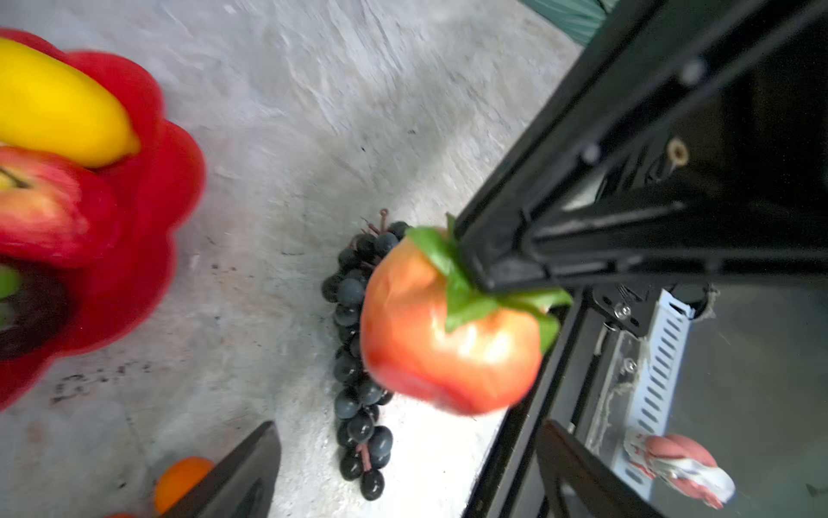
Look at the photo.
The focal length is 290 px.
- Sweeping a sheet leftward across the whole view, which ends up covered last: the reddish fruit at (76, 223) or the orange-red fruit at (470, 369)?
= the reddish fruit
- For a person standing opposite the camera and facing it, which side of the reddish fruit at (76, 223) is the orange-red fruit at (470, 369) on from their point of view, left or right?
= left
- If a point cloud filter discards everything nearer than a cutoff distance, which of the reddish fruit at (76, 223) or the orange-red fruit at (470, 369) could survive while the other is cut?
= the reddish fruit
